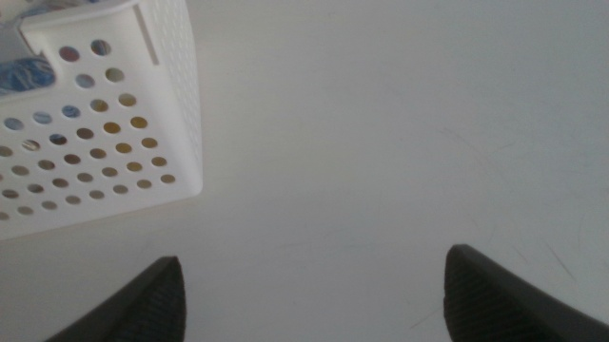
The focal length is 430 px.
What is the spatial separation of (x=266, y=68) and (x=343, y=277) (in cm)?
24.7

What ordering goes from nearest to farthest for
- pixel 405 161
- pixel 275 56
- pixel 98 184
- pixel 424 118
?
pixel 98 184
pixel 405 161
pixel 424 118
pixel 275 56

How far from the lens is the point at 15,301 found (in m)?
0.259

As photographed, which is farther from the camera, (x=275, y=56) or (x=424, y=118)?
(x=275, y=56)

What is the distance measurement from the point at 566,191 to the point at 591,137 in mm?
61

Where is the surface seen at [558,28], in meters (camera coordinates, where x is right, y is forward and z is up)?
(0.243, 0.414, 0.136)

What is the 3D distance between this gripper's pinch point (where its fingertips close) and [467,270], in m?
0.039

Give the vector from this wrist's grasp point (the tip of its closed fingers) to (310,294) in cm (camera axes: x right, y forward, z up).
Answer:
(0.0, 12.1, -3.8)

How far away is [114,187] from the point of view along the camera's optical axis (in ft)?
0.940

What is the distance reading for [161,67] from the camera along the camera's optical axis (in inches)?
9.15

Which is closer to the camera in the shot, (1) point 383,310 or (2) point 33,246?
(1) point 383,310

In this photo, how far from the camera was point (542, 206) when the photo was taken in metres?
0.266

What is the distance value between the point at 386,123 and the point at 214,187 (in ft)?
0.464

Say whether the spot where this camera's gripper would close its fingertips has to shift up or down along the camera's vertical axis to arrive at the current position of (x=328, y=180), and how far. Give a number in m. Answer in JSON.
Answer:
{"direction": "up", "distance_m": 0.024}

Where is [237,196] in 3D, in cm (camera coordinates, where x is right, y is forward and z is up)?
(-4.6, 30.1, -1.8)

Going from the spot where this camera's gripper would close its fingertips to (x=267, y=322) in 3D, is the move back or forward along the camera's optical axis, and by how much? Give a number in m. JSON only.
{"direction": "forward", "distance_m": 0.112}

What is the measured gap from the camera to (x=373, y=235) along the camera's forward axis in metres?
0.264

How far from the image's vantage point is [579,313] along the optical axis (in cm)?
8.1

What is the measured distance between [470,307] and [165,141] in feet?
0.690

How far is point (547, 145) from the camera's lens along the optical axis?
0.303 m

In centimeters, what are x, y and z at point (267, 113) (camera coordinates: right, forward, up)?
(-3.1, 36.7, 4.9)

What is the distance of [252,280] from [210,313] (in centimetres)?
2.9

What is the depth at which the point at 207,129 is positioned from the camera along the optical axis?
1.186ft

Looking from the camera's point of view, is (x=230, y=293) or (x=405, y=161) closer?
(x=230, y=293)

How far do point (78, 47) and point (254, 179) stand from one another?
0.142 metres

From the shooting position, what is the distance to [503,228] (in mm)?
258

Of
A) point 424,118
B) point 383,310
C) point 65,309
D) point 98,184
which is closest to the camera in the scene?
point 383,310
